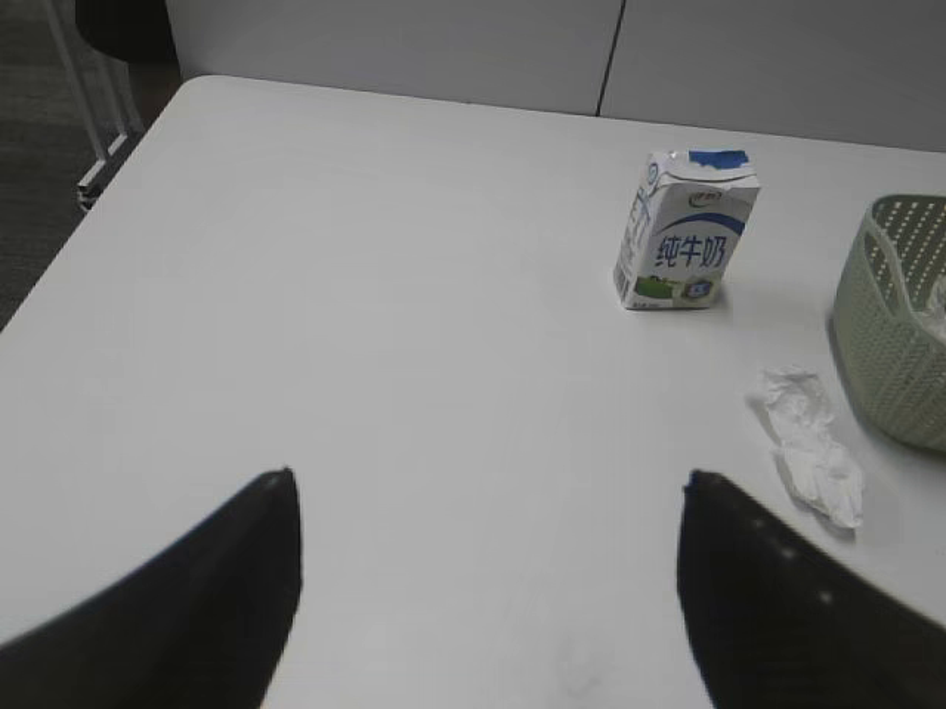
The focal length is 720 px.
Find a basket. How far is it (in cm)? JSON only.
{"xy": [895, 362], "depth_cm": 41.9}
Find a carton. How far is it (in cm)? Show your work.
Location: (695, 198)
Opposite edges: (655, 308), (711, 152)
Size in pixels = √((711 - 655)² + (308 - 152)²) = 166 px
Physical size ≈ 11.3 cm
Depth = focal length · physical size / size in pixels = 720 · 11.3 / 166 = 49.0 cm
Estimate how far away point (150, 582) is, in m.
0.084
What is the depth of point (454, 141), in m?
0.658
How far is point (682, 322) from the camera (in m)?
0.518
